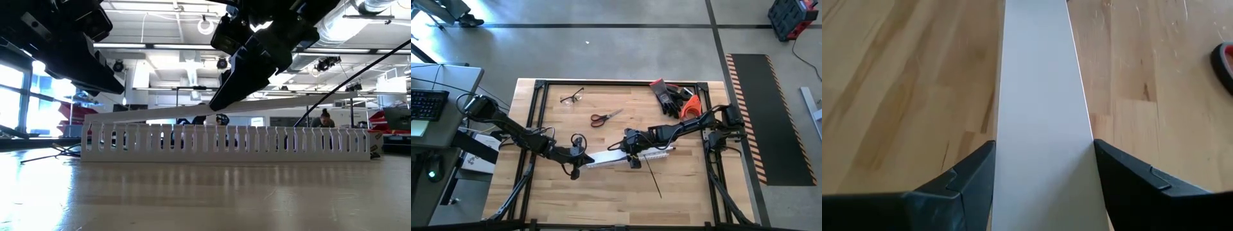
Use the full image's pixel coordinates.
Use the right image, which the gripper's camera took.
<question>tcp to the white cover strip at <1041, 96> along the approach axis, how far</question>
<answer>14 mm.</answer>
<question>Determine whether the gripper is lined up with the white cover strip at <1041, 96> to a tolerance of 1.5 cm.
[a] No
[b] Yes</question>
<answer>[a]</answer>
